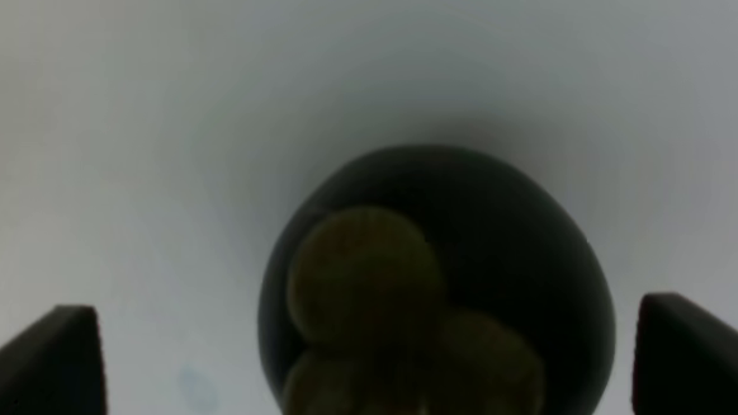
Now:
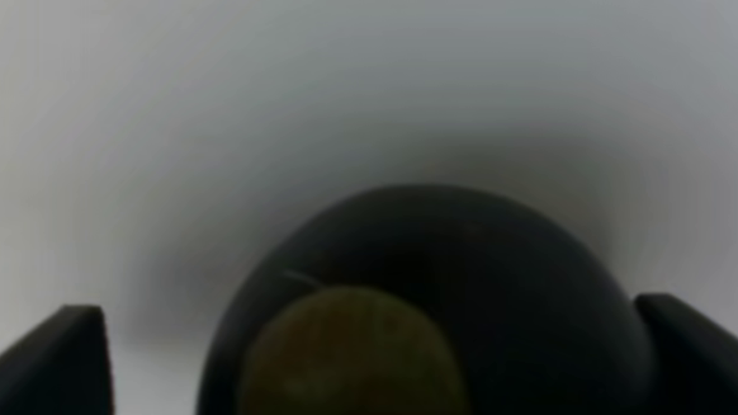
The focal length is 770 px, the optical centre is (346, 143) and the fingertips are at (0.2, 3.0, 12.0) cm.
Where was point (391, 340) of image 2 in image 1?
[381, 234]
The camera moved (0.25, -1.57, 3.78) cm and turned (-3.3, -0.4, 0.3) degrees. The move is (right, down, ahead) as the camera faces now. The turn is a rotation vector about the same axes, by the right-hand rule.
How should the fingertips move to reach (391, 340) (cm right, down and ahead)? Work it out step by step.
Match in image 1: (381, 234)
Lens distortion: small
With the camera's turn undone = (381, 234) rotated by (3.3, 0.4, -0.3) degrees = (387, 189)
Parallax in y = 189 − 340 = -151 px
Pixels from centre = 189 − 143 = 46 px
Depth = (focal length × move down − pixels from centre × move ahead) ÷ parallax = (770 × (-1.57) − 46 × 3.78) ÷ (-151) = (-1208.9 − 173.88) ÷ (-151) = -1382.78 ÷ (-151) = 9.2 cm
Right of the camera = (x − centre x) × depth ÷ focal length = (391 − 346) × 9.2 ÷ 770 = 0.5 cm
Down from the camera = (y − centre y) × depth ÷ focal length = (340 − 143) × 9.2 ÷ 770 = 2.4 cm
Offset = (right, down, depth) − fingertips = (0.5, 2.4, 9.2) − (0.2, 3.0, 12.0) = (0.3, -0.6, -2.8) cm
Would closing now pinch that exact spot? maybe
